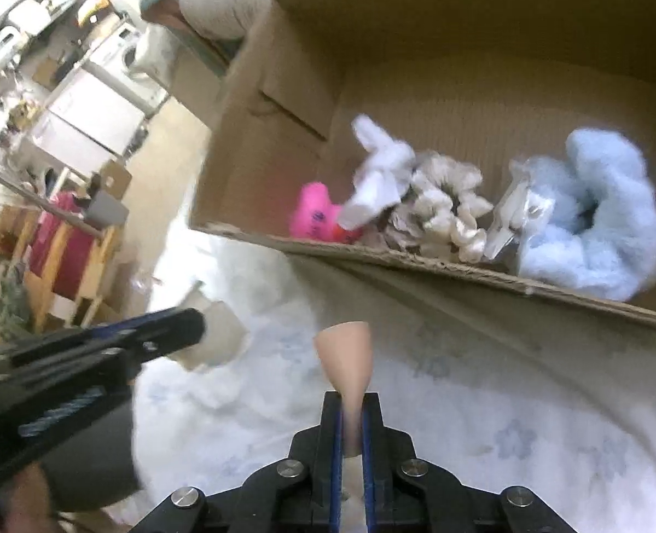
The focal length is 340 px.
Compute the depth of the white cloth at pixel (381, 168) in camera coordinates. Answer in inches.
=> 7.7 inches
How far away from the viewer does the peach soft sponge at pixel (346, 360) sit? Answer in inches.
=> 4.7 inches
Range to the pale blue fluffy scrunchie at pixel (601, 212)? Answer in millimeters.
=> 116 millimeters
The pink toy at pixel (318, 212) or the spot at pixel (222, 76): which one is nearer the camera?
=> the pink toy at pixel (318, 212)
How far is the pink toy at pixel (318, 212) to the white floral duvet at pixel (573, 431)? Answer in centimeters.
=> 19.3 centimeters
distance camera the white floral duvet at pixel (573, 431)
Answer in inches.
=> 4.7 inches
